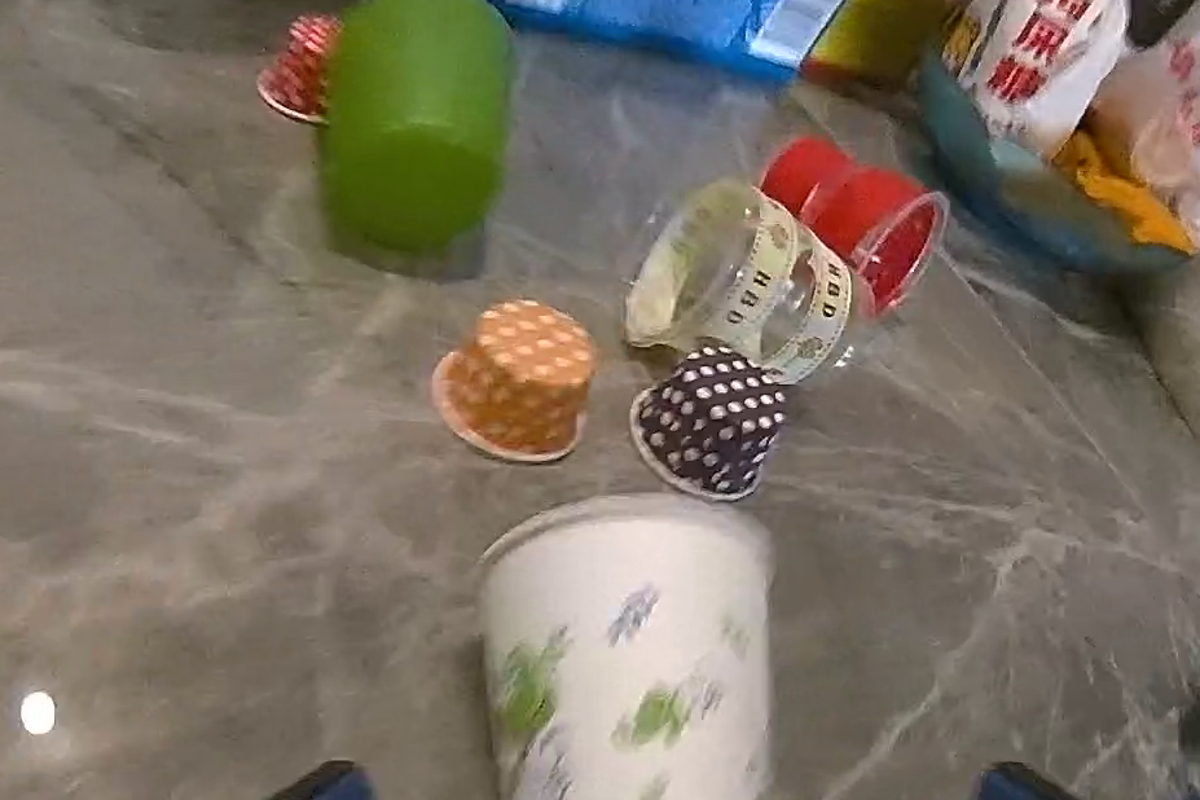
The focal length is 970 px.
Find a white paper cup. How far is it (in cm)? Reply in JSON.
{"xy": [623, 611], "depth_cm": 18.8}
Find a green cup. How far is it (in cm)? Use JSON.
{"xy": [422, 61], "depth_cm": 28.6}
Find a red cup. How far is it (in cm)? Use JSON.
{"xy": [803, 161], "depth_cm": 39.9}
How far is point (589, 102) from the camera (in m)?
0.452
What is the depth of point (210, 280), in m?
0.267
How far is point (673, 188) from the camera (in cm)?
43.2
